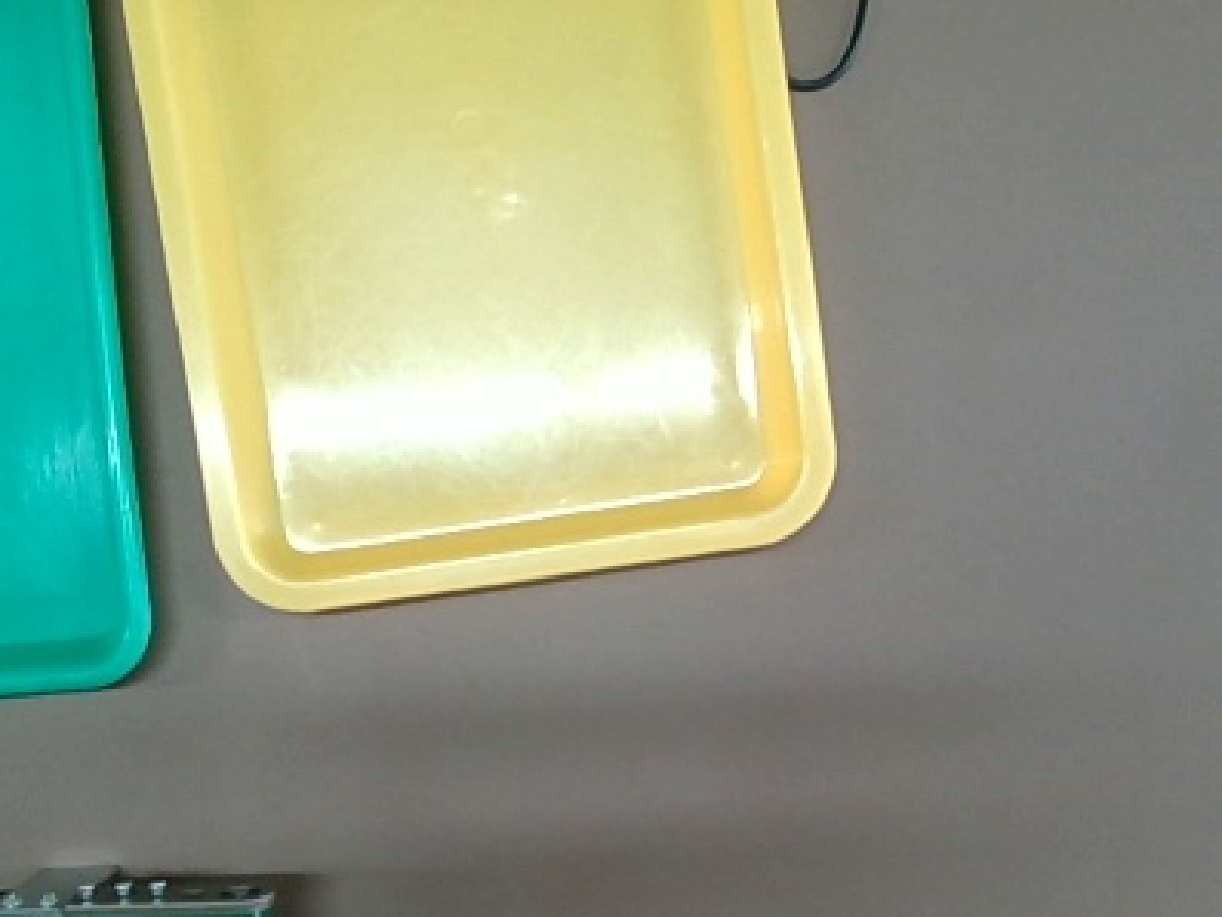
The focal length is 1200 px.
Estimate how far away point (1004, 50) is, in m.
0.51
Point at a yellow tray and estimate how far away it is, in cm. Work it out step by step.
Pixel: (469, 130)
Edge pixels: (168, 253), (796, 169)
Span in pixels = √((796 - 168)² + (253 - 169)²) = 634 px
Actual span ≈ 26.3 cm
Depth = focal length · actual span / span in pixels = 1200 · 26.3 / 634 = 49.8 cm
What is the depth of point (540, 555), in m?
0.51
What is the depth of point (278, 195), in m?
0.52
